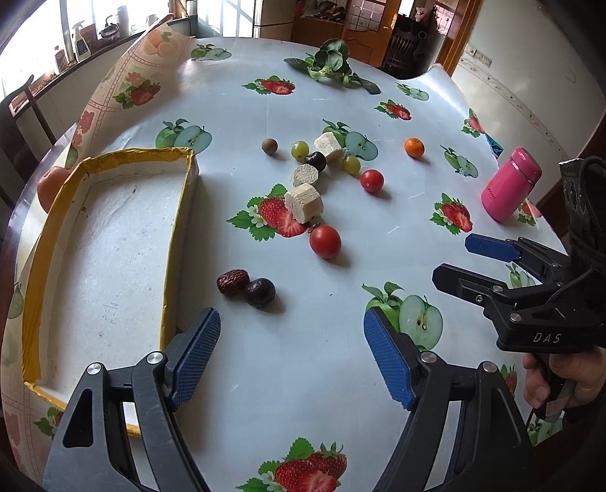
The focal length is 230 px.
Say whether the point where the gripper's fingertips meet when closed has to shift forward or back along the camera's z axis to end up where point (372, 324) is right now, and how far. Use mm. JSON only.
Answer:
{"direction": "back", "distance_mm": 26}

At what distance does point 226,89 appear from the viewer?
320 mm

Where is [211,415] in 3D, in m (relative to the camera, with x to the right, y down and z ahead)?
(-0.066, 0.137, 0.148)

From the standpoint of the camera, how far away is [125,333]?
167mm

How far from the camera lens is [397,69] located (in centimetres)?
208.1

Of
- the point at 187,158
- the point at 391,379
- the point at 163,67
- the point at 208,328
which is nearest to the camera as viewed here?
the point at 391,379

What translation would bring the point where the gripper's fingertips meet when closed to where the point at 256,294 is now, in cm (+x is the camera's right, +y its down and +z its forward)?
(-2.9, 0.3, 5.9)

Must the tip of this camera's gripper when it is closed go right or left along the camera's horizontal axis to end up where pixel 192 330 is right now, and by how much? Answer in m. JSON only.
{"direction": "left", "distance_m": 0.043}

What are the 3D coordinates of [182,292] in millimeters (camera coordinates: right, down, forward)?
(-101, 41, 197)

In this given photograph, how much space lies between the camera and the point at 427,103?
43.7 centimetres

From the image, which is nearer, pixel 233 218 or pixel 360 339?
pixel 360 339

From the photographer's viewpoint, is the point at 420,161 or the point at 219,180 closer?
the point at 219,180

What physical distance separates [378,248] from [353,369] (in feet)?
0.426

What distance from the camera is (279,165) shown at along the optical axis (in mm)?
288

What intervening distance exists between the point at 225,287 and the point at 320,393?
0.121 metres

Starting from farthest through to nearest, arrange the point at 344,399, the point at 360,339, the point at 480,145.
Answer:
the point at 480,145 > the point at 360,339 > the point at 344,399

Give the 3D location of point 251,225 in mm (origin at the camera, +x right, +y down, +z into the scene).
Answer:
(-42, -25, 242)

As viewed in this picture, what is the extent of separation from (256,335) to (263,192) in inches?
6.29

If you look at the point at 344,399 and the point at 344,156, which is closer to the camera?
the point at 344,399

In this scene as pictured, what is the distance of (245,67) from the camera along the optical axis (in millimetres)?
347

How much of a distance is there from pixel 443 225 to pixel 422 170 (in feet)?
0.366

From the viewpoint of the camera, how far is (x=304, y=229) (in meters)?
0.247

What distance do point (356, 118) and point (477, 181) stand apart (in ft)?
0.878

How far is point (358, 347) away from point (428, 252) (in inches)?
5.69

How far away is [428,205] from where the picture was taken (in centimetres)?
28.4

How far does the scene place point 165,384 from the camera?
0.063 meters

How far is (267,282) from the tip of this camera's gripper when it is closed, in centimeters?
6.7
